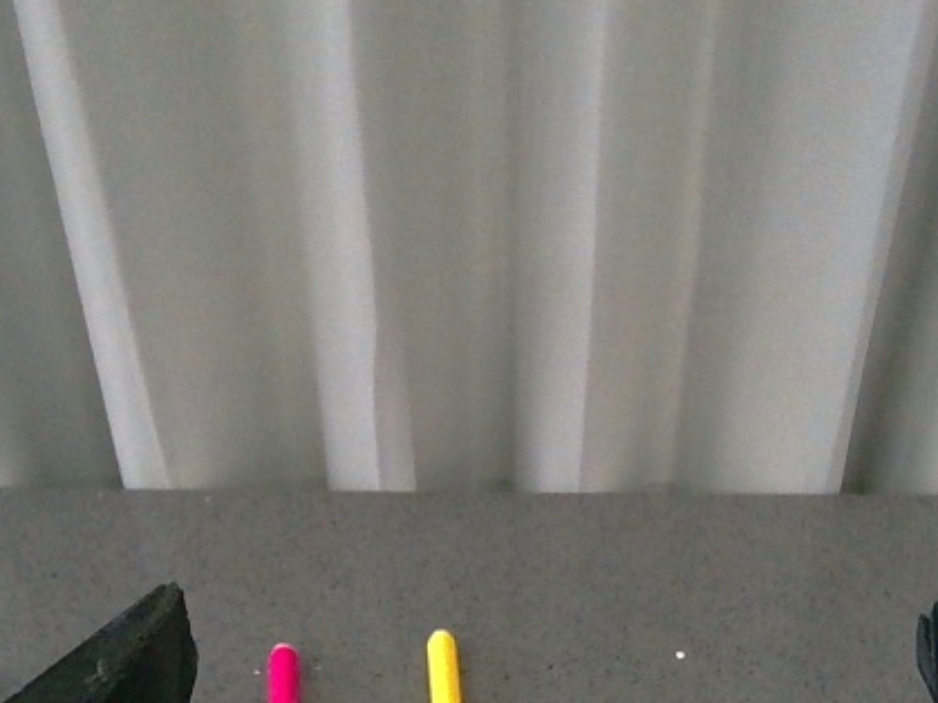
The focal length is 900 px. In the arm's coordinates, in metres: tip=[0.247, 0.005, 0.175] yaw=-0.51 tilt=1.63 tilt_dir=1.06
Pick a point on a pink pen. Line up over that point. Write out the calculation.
Pink pen: pixel (283, 668)
Going straight down, the gripper lands: below the image
Error right in the image ≈ -0.118 m
Error up in the image ≈ 0.290 m
Image right, in the arm's axes = (cos(yaw), sin(yaw)) = (cos(-0.51), sin(-0.51)) = (0.873, -0.488)
Image up, in the arm's axes = (-sin(yaw), cos(yaw)) = (0.488, 0.873)
Move = error right · image right + error up · image up = -0.118 · (0.873, -0.488) + 0.290 · (0.488, 0.873) = (0.039, 0.311) m
Target = tip + move = (0.247, 0.005) + (0.039, 0.311) = (0.286, 0.316) m
Length of the move = √(0.039² + 0.311²) = 0.313 m
Lined up to begin with (within 0.02 m)? 0.313 ≥ 0.02, so no
